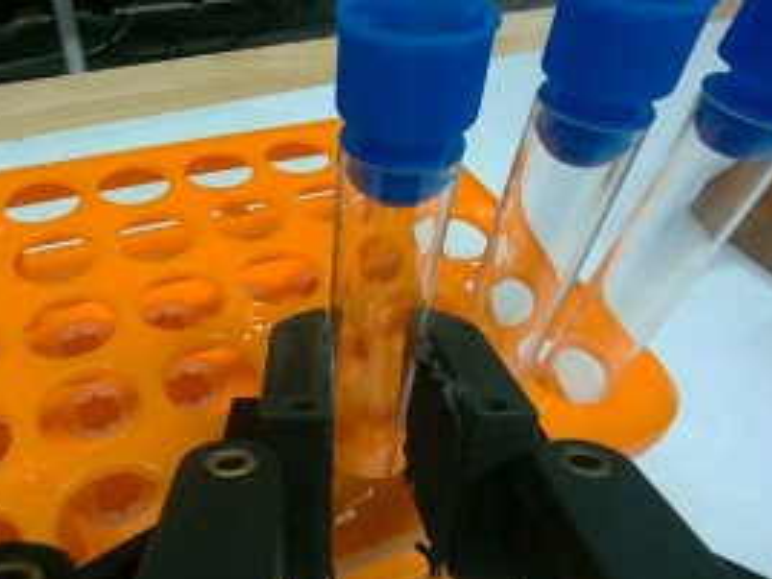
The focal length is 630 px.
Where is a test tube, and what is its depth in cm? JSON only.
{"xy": [617, 47], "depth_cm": 6.7}
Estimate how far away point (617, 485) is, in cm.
6.8
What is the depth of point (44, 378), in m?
0.12
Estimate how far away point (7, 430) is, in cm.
11.3
